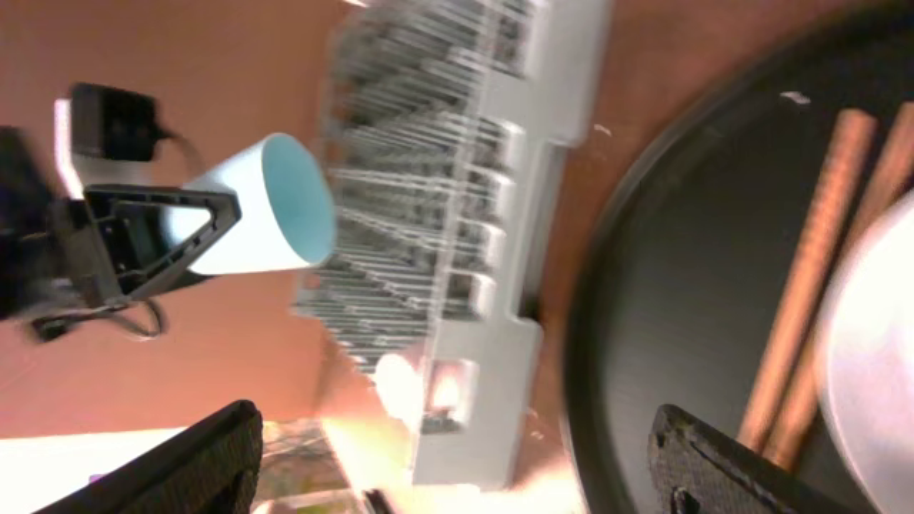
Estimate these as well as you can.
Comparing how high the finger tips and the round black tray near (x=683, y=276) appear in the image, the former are lower.
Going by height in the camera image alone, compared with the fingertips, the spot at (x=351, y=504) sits lower.
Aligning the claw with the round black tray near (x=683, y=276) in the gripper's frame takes 14.4 cm right and 6.1 cm down.
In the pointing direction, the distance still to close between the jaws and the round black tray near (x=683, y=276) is 18.9 cm.
